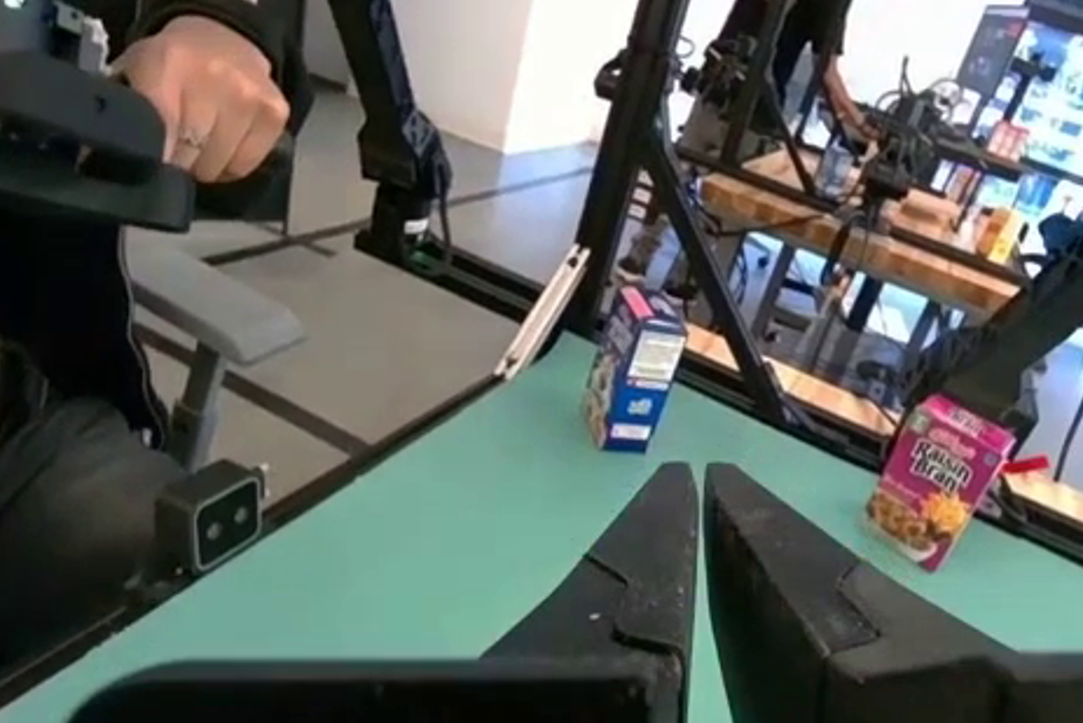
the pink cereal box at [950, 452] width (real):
7.1 centimetres
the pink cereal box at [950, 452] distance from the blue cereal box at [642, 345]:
25.3 centimetres
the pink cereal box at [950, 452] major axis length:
12.3 centimetres
